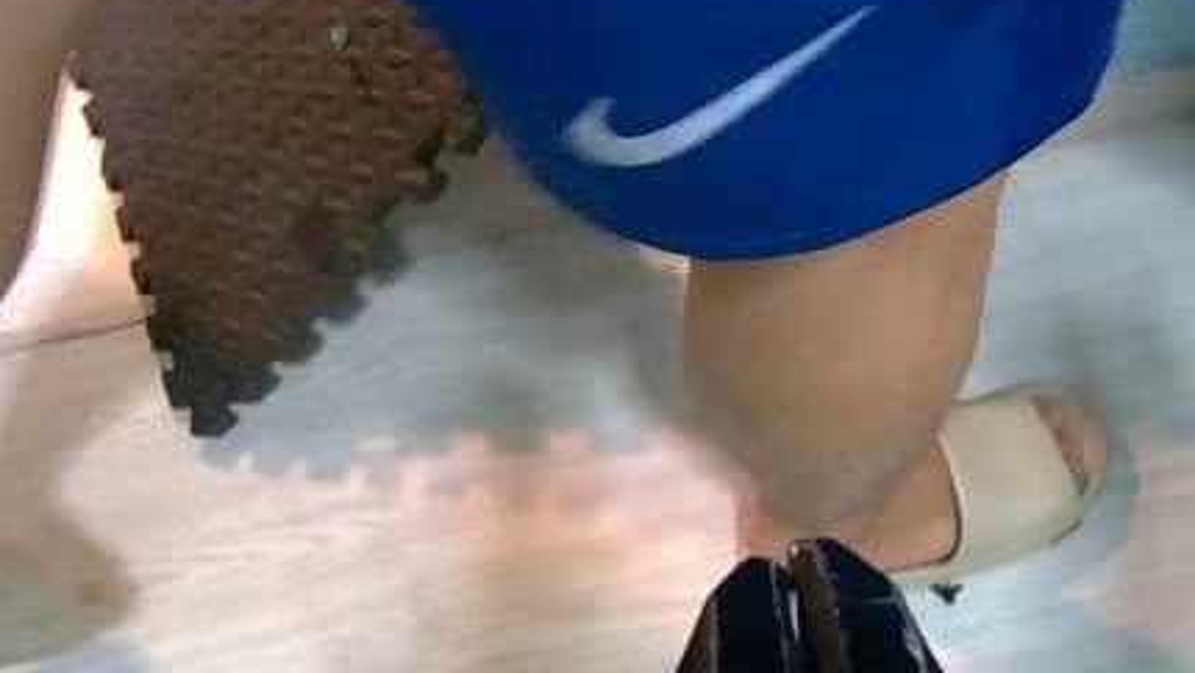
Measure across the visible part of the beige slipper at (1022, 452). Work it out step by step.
Real size ≈ 12.2 cm
Endpoints: (984, 569), (1044, 389)
Size in pixels = √((1044 − 984)² + (569 − 389)²) = 190 px
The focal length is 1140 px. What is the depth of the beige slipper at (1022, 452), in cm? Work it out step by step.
Distance = focal length × real size ÷ size in pixels = 1140 × 12.2 ÷ 190 = 73.2 cm
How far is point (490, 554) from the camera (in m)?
0.736
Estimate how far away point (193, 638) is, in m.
0.730
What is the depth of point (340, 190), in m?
0.744
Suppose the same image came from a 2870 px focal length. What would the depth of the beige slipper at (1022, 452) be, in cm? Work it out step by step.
Distance = focal length × real size ÷ size in pixels = 2870 × 12.2 ÷ 190 = 184.3 cm
